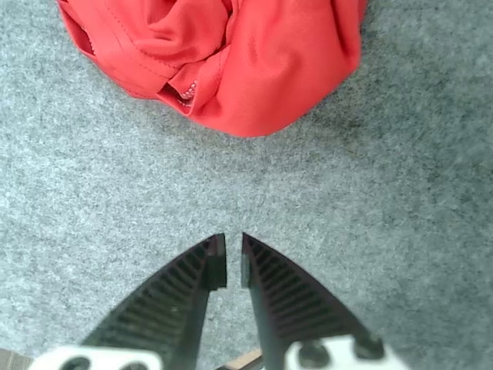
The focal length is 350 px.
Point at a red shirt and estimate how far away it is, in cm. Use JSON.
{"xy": [232, 62], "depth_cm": 15.6}
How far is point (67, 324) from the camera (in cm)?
24.8
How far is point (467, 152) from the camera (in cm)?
20.7
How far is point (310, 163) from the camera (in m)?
0.211
